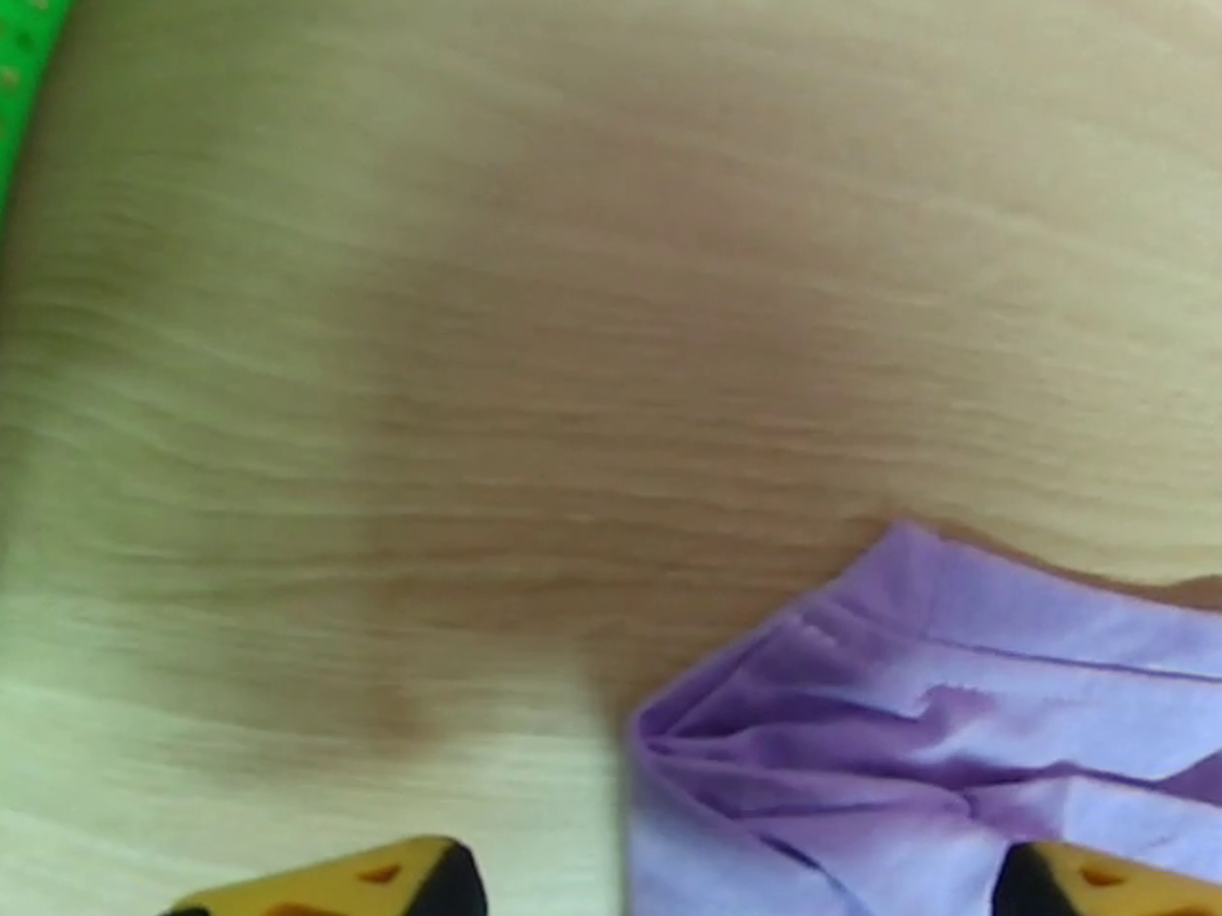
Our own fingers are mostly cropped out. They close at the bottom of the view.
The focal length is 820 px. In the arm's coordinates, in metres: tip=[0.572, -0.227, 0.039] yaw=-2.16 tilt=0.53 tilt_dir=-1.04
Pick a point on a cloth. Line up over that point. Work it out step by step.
Cloth: at (838, 782)
Spot straight below the gripper: (703, 811)
Error right in the picture ≈ 0.020 m
Error up in the picture ≈ 0.004 m
Picture right, in the arm's axes = (cos(yaw), sin(yaw)) = (cos(-2.16), sin(-2.16)) = (-0.556, -0.831)
Picture up, in the arm's axes = (-sin(yaw), cos(yaw)) = (0.831, -0.556)
Move = error right · picture right + error up · picture up = 0.020 · (-0.556, -0.831) + 0.004 · (0.831, -0.556) = (-0.008, -0.019) m
New position = tip + move = (0.572, -0.227) + (-0.008, -0.019) = (0.564, -0.246) m
Distance to move = √((-0.008)² + (-0.019)²) = 0.021 m
Lined up to begin with (within 0.02 m)? 0.021 ≥ 0.02, so no
